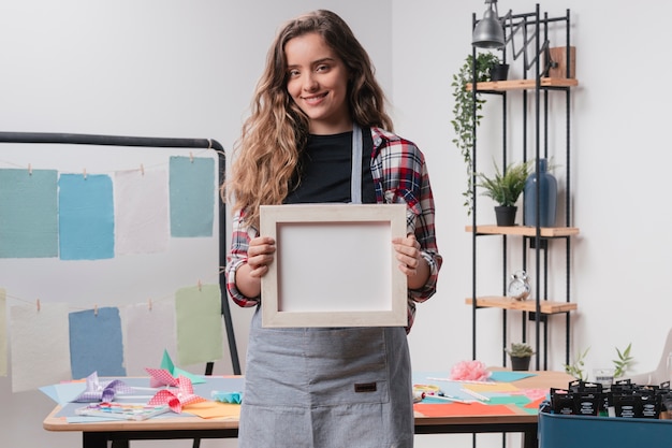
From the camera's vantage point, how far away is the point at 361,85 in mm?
1974

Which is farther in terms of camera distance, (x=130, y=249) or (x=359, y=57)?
(x=130, y=249)

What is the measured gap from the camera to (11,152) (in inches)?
157

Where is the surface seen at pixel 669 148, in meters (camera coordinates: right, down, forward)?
(1.38, -0.31, 3.88)

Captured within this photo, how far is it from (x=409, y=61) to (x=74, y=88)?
71.0 inches

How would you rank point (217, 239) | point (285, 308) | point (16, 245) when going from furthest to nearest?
point (217, 239)
point (16, 245)
point (285, 308)

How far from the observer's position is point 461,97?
452cm

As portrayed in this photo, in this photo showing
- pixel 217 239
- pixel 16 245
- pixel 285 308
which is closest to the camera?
pixel 285 308

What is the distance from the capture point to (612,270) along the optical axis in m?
4.12

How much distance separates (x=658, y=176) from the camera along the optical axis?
12.9 feet

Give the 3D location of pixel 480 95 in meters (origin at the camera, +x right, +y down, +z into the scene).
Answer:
(0.72, -0.64, 4.63)

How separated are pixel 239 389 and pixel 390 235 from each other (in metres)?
1.22

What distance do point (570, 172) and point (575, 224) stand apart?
0.78 ft

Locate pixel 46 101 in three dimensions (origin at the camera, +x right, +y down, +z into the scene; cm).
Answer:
(-127, -54, 411)

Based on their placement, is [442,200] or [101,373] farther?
[442,200]

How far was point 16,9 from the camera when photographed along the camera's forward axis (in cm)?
404

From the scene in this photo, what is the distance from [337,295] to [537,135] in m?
2.66

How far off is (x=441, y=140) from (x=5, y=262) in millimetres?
2229

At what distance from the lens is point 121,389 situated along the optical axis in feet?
9.08

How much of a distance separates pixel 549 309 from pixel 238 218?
8.15 ft

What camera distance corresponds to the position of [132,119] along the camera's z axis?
431 cm

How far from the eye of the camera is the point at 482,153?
4.66 m

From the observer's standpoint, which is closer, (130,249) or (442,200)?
(130,249)
